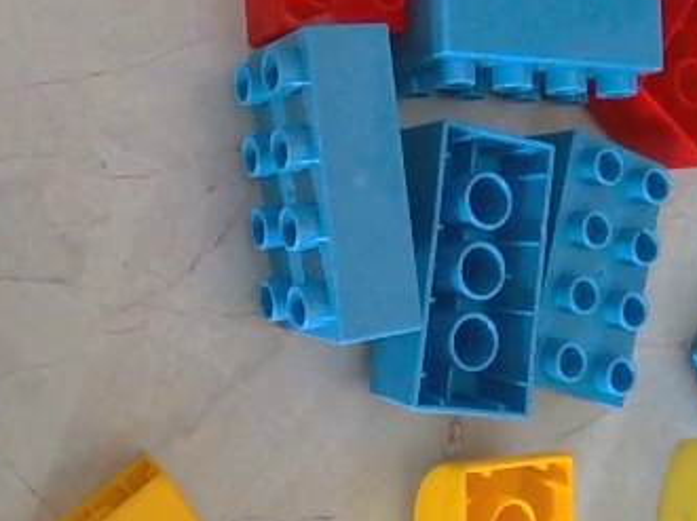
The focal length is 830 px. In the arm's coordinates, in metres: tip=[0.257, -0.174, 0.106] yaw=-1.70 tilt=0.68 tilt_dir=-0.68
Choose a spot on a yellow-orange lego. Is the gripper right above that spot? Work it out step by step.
Yellow-orange lego: at (493, 517)
Going straight down, the gripper lands at: (78, 385)
Error right in the picture ≈ 0.088 m
Error up in the picture ≈ -0.032 m
Picture right, in the arm's axes = (cos(yaw), sin(yaw)) = (cos(-1.70), sin(-1.70)) = (-0.129, -0.992)
Picture up, in the arm's axes = (-sin(yaw), cos(yaw)) = (0.992, -0.129)
Move = error right × picture right + error up × picture up = 0.088 × (-0.129, -0.992) + (-0.032) × (0.992, -0.129) = (-0.043, -0.083) m
New position = tip + move = (0.257, -0.174) + (-0.043, -0.083) = (0.214, -0.257) m
Distance to move = √((-0.043)² + (-0.083)²) = 0.093 m
Lined up (within 0.02 m)? 0.093 ≥ 0.02, so no
